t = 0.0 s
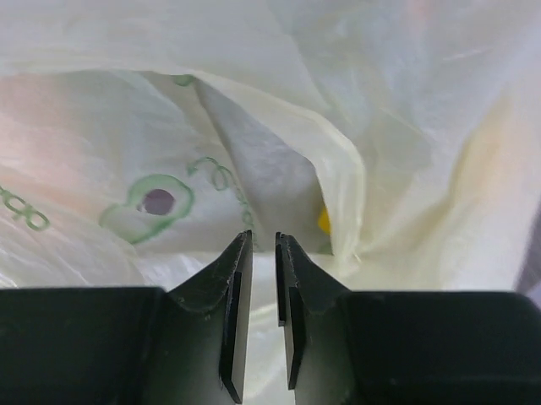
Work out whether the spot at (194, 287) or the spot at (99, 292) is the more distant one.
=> the spot at (194, 287)
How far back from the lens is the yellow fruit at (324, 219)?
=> approximately 9.1 inches
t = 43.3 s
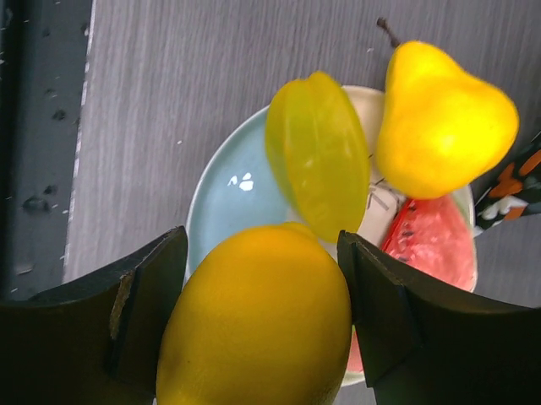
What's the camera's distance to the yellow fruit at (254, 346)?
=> approximately 3.4 inches
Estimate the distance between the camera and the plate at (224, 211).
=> approximately 8.2 inches
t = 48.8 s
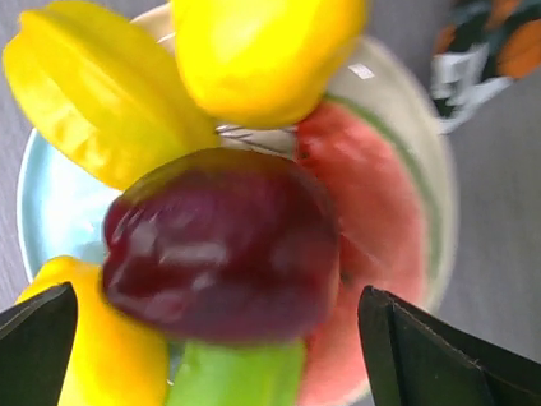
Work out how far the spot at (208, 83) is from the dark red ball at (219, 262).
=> approximately 2.7 inches
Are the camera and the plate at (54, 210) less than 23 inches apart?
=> yes
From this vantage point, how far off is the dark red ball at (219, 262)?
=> approximately 5.9 inches
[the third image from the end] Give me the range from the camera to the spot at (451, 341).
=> approximately 1.3 inches
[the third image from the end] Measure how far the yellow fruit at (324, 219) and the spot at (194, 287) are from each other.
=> approximately 6.3 inches
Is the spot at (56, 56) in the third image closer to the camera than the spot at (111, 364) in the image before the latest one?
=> no
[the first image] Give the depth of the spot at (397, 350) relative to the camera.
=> approximately 1.3 inches
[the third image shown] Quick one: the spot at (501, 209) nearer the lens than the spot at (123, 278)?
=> no
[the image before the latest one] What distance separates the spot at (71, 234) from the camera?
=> approximately 7.9 inches
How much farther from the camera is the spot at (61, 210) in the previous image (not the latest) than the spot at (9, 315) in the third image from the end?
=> 6.8 inches
